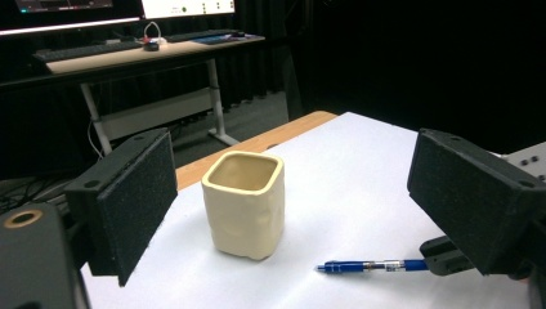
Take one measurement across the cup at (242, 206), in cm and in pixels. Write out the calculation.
Real size ~ 12.6 cm
Opposite edges: (242, 152), (242, 255)
Size in the image = 255 - 152 = 103 px
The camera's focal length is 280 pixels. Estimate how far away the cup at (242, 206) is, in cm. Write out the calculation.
Distance from the camera = focal length * real size / size in the image = 280 * 12.6 / 103 = 34.3 cm
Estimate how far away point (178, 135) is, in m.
2.169
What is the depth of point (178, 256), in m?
0.353
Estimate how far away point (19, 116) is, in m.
1.373
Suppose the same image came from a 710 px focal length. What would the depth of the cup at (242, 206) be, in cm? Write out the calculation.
Distance from the camera = focal length * real size / size in the image = 710 * 12.6 / 103 = 86.9 cm
